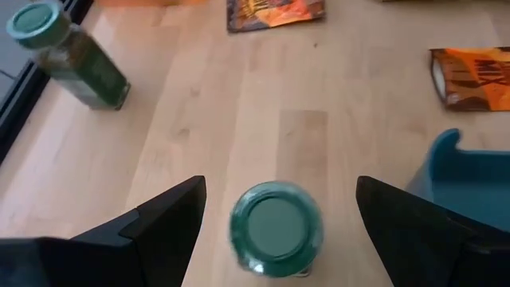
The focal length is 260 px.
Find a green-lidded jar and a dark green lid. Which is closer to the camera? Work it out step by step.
Green-lidded jar: at (276, 231), depth ≈ 12.0 cm
Dark green lid: at (37, 25), depth ≈ 20.7 cm
Depths: 12.0 < 20.7
Closer: green-lidded jar
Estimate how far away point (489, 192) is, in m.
0.213
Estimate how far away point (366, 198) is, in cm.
9.9
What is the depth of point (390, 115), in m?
0.258
